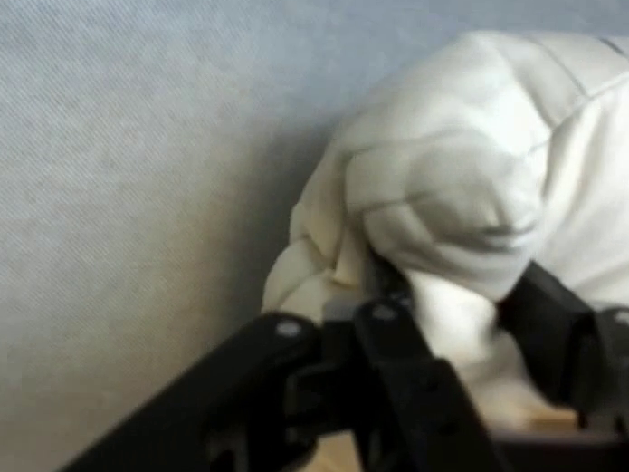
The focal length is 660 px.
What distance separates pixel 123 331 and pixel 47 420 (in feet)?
0.198

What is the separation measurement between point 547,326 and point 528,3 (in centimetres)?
18.6

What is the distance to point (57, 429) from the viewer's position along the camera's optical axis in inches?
12.48

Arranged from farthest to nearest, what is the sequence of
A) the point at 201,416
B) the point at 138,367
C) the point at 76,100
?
1. the point at 138,367
2. the point at 76,100
3. the point at 201,416

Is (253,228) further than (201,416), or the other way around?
(253,228)

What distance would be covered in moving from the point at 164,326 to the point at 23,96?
0.120 meters

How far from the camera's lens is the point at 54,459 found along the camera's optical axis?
323 mm

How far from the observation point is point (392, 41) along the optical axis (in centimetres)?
26.5

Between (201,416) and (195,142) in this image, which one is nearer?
(201,416)

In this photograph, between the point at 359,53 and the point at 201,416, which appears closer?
the point at 201,416

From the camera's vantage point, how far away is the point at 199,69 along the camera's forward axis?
0.244 m

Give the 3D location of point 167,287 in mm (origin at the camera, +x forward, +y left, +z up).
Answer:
(291, 64, -23)

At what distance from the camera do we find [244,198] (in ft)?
0.920

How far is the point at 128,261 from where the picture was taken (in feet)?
0.909

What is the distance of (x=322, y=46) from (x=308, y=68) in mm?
10

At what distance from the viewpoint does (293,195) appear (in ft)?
0.943

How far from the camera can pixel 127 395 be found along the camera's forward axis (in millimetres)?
317

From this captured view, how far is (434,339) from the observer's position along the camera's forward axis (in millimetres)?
139

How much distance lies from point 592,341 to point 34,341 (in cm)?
23.6

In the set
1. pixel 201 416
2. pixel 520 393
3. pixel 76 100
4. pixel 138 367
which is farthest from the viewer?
pixel 138 367

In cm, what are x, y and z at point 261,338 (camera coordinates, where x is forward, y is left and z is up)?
(11.7, 0.9, -1.8)

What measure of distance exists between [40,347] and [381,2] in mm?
201

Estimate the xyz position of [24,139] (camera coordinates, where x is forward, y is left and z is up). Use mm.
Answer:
(236, 103, 34)
